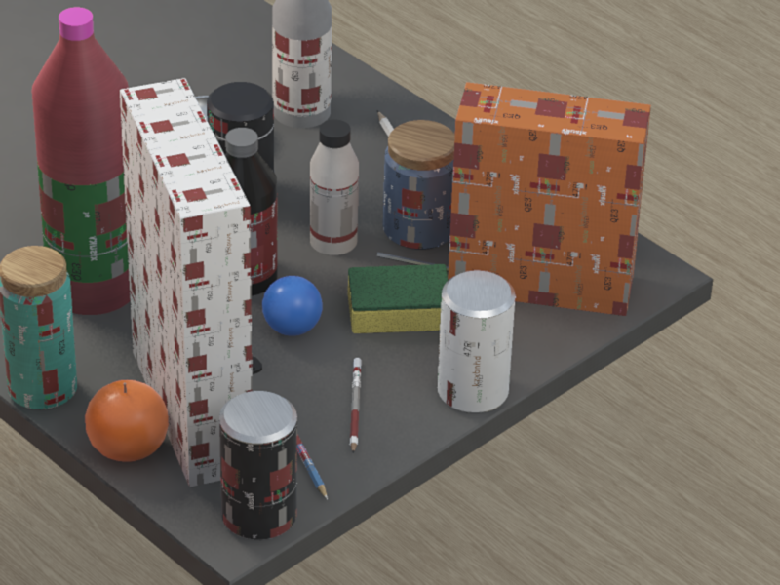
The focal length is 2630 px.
Distance of the surface at (478,381) relative to the surface at (84,165)?
1) 41 cm
2) 29 cm
1

From this vantage point, how far off is the can at (476,341)?
1) 385 cm
2) 236 cm
3) 626 cm
2

Checking: how far is the ball at (292,305) from my camera right now?
1) 246 cm
2) 157 cm
1

What's the distance from my viewpoint to the box at (549,194)?
1) 468 cm
2) 246 cm
2

What distance is there between the can at (476,341) and the sponge at (396,297)?
1) 16 cm
2) 9 cm
1

Where along the depth axis is the sponge at (396,297), counting from the camera?
1) 139 cm
2) 250 cm
3) 77 cm
2

